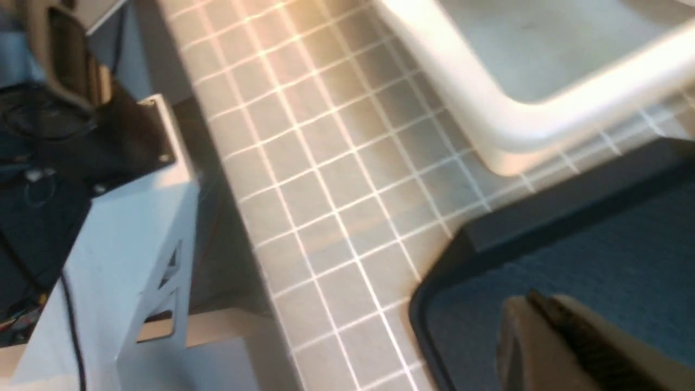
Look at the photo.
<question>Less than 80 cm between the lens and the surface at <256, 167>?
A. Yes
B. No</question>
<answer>A. Yes</answer>
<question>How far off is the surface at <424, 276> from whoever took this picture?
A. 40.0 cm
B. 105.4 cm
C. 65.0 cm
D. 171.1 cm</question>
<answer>A. 40.0 cm</answer>
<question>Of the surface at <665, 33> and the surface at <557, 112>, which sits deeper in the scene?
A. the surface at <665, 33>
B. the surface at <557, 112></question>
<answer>A. the surface at <665, 33></answer>
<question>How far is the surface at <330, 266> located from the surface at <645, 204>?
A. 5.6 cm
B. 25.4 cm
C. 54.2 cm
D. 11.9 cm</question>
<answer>B. 25.4 cm</answer>
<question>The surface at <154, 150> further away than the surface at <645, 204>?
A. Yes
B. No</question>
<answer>A. Yes</answer>
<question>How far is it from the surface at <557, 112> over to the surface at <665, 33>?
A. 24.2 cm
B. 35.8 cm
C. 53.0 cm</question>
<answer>A. 24.2 cm</answer>
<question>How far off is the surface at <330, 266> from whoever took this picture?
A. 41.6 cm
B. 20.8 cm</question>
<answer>A. 41.6 cm</answer>
